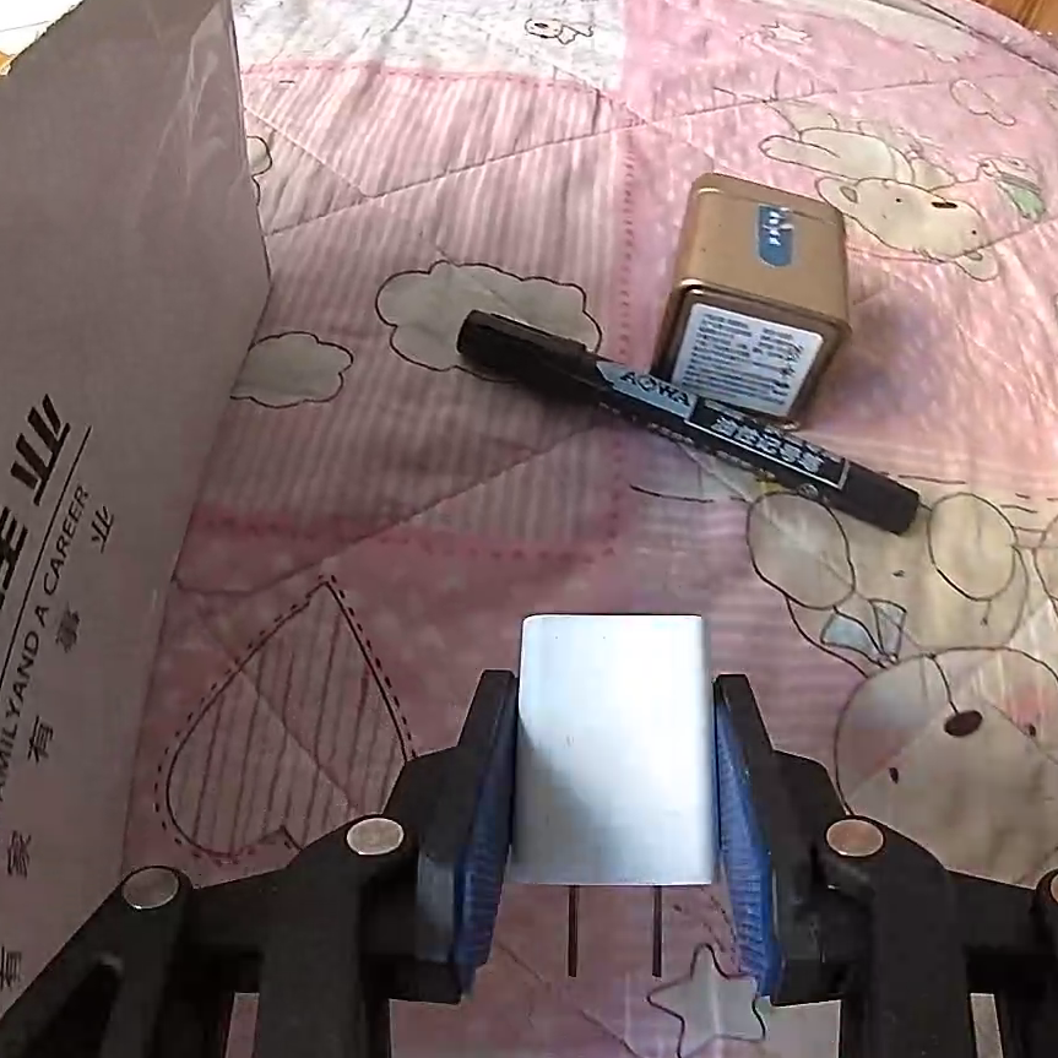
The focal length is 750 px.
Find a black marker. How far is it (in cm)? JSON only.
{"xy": [541, 362], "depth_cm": 19.9}
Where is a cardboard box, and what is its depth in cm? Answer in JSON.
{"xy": [71, 69], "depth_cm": 7.9}
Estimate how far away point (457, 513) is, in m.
0.18
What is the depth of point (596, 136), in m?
0.27
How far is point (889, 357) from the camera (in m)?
0.24
